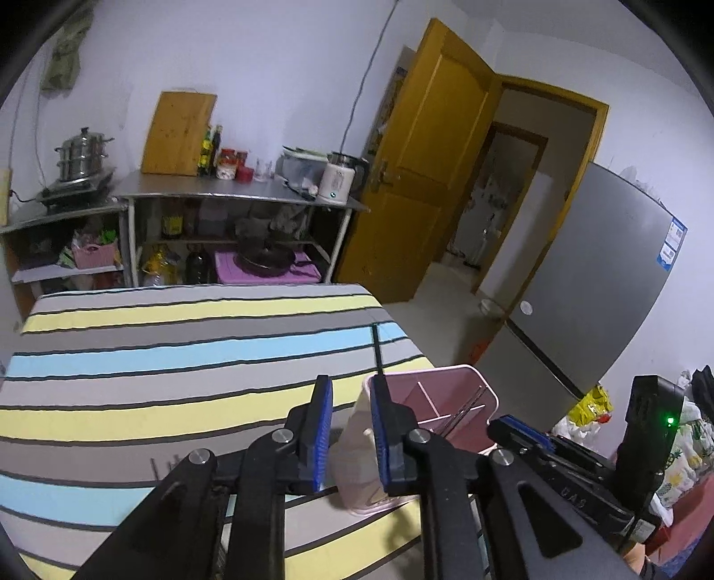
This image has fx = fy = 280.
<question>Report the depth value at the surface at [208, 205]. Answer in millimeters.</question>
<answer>1180 mm</answer>
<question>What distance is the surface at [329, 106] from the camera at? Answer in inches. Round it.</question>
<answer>49 in</answer>
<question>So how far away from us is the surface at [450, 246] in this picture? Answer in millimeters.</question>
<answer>3485 mm</answer>
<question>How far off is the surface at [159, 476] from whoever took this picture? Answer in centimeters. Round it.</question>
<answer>20 cm</answer>
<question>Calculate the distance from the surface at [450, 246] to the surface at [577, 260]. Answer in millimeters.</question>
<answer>2859 mm</answer>
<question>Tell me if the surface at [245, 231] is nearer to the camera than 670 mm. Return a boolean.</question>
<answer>false</answer>
